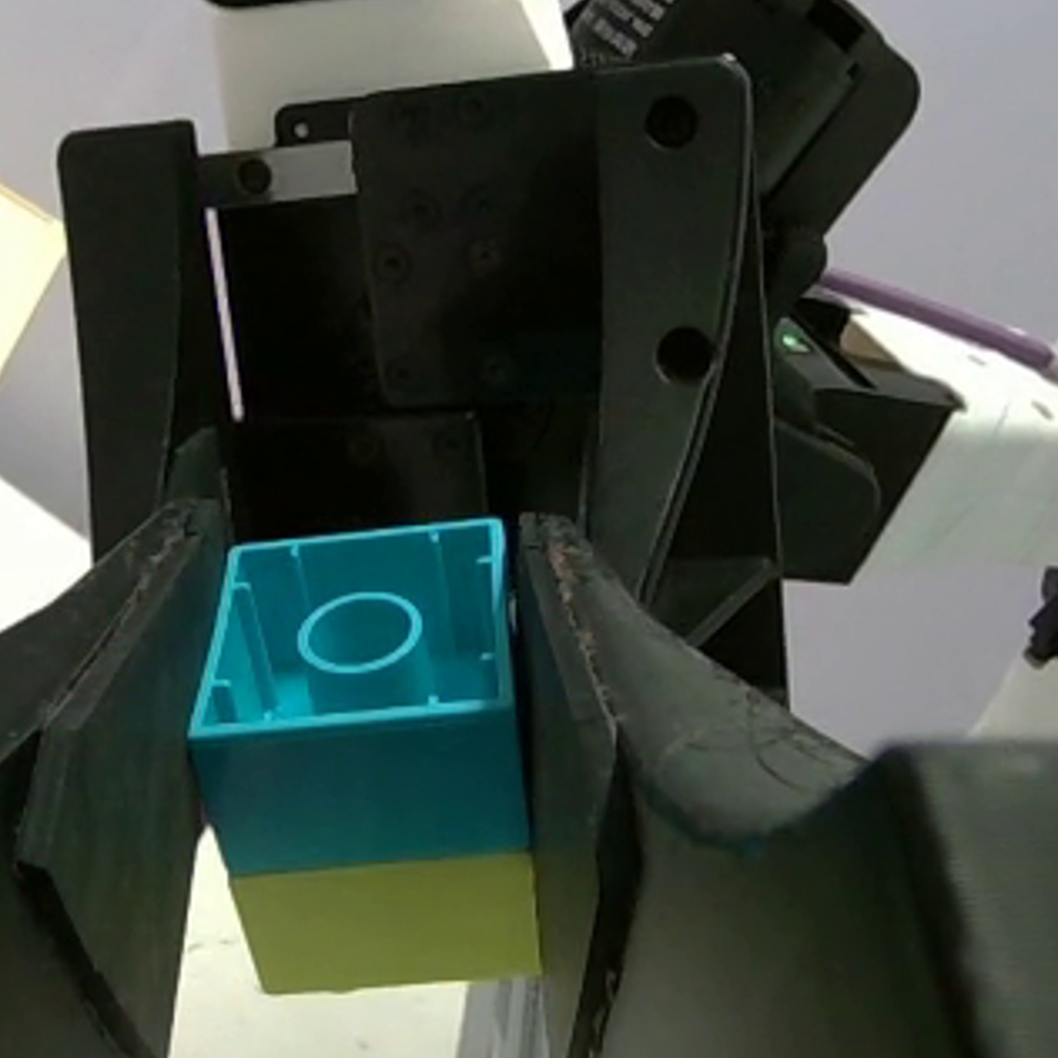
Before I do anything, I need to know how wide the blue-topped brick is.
3 cm
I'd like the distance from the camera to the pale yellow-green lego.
14 cm
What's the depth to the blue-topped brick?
13 cm
